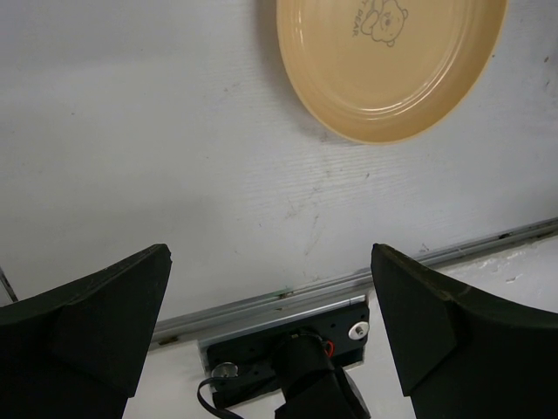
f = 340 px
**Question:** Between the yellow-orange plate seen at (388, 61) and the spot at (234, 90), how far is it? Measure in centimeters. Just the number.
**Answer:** 13.3

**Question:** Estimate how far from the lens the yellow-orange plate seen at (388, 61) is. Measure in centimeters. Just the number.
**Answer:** 28.8

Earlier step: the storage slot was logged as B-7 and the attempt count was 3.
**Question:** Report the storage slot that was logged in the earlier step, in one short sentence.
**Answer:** The storage slot was B-7.

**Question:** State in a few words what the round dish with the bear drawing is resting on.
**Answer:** On the white surface.

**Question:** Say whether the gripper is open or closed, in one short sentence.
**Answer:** The gripper is open.

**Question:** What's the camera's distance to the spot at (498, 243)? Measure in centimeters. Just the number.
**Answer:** 45.3

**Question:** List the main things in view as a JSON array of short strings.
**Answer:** ["yellow-orange plate", "white surface", "black gripper fingers", "metal rail", "black fixture with screws"]

